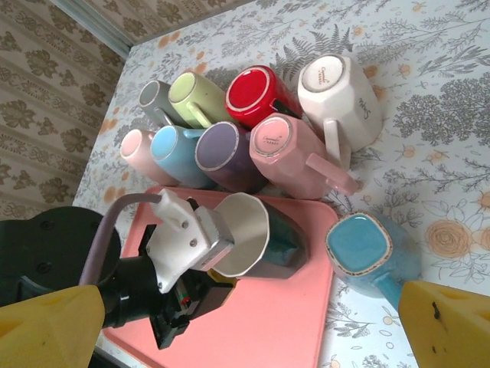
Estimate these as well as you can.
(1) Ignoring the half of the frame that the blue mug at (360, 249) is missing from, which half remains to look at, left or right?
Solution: right
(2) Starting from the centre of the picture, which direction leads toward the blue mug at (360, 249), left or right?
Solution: right
